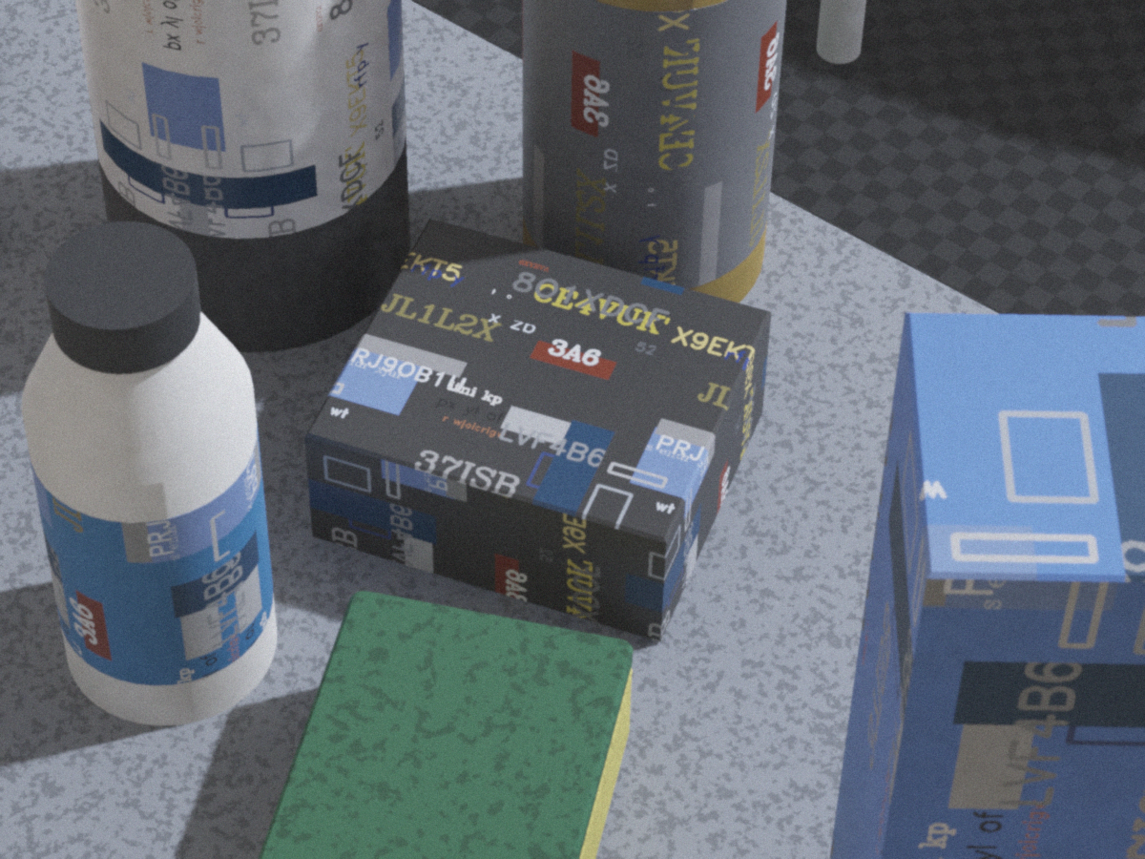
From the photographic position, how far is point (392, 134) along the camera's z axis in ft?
2.400

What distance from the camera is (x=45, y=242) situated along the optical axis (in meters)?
0.778

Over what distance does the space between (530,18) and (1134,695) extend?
26.5cm

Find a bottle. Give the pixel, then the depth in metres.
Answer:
(149, 482), 0.617 metres

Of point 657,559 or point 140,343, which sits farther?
point 657,559

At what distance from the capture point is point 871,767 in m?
0.567

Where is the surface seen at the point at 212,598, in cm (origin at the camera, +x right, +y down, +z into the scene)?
(-7.7, 3.6, 65.2)

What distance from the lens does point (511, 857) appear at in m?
0.619

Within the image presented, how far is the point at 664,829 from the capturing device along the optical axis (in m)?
0.663

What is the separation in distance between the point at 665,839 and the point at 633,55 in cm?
17.6

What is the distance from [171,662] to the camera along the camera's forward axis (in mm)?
662

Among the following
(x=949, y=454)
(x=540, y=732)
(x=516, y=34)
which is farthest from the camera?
(x=516, y=34)

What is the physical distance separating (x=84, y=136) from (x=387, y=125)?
11.5 cm

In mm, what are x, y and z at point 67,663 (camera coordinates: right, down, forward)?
(-114, 53, 690)

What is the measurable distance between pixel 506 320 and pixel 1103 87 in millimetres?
1277

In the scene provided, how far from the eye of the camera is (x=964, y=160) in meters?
1.879

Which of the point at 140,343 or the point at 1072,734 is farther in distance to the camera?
the point at 140,343

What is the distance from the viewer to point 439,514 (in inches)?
27.19
